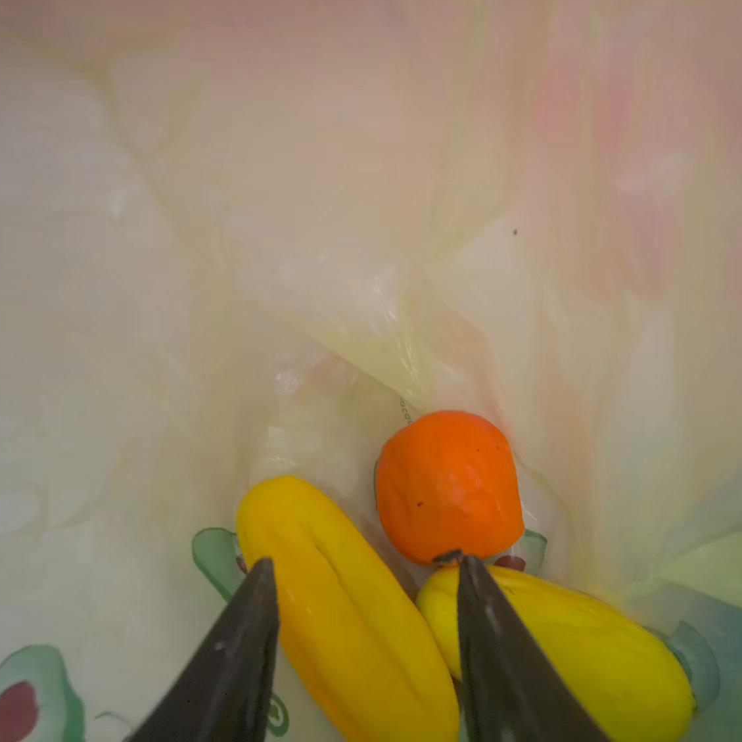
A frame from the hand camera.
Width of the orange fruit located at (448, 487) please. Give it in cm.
about 7.0 cm
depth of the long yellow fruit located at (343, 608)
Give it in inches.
about 7.1 in
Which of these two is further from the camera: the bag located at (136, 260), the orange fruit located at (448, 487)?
the bag
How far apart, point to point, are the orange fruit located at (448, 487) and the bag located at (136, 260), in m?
about 0.238 m
